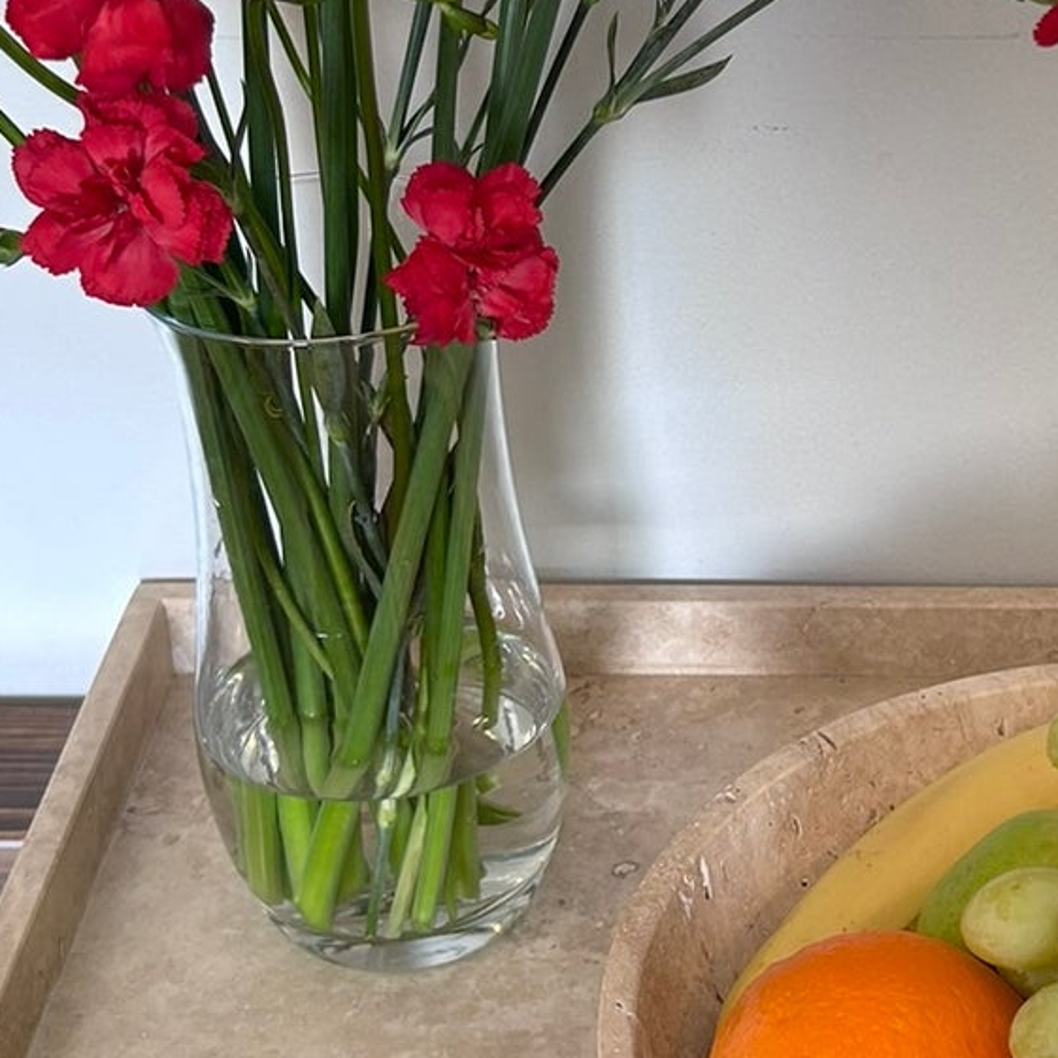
I'm trying to tell which is farther from the camera, the banana or pixel (998, 483). Reply in plain English.
Pixel (998, 483) is further.

Let me know whether the clear glass vase at (366, 642) is farther from the camera than 1500 mm.
no

Guess how far pixel (257, 1041) is from the lens. I need it in mm. Reply in plain English.
932 mm from the camera.

